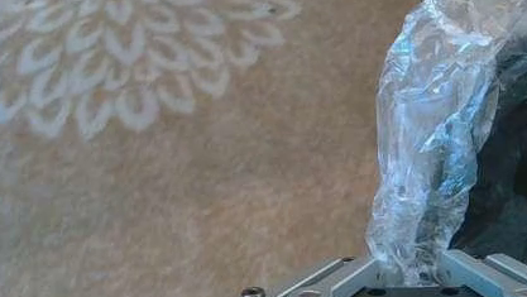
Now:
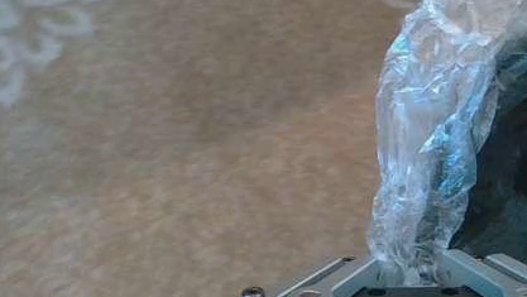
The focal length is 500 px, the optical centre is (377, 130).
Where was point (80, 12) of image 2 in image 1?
[273, 27]
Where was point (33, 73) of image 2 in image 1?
[236, 73]
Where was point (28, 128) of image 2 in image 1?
[232, 117]
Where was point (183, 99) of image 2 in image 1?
[358, 107]
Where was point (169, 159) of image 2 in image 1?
[347, 157]
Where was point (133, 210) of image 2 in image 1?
[317, 196]
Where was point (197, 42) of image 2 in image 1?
[369, 61]
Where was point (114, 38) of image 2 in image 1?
[300, 51]
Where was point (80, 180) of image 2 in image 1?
[273, 165]
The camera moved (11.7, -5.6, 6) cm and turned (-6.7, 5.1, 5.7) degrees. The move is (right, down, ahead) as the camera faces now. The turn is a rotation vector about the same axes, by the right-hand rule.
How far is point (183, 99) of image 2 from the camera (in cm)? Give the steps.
In image 1: (358, 107)
Lens distortion: small
Corrected for the turn = (358, 107) rotated by (6.7, -5.1, -5.7) degrees = (307, 52)
Parallax in x = 307 - 183 = 124 px
Pixels from centre = 307 - 377 = -70 px
Depth = (focal length * move right - pixels from centre * move ahead) / parallax = (500 * 11.7 - (-70) * 6) / 124 = (5850 - (-420)) / 124 = 6270 / 124 = 50.6 cm
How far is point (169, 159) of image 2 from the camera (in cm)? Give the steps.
In image 1: (347, 157)
Lens distortion: small
Corrected for the turn = (347, 157) rotated by (6.7, -5.1, -5.7) degrees = (302, 104)
Parallax in x = 302 - 169 = 133 px
Pixels from centre = 302 - 377 = -75 px
Depth = (focal length * move right - pixels from centre * move ahead) / parallax = (500 * 11.7 - (-75) * 6) / 133 = (5850 - (-450)) / 133 = 6300 / 133 = 47.4 cm
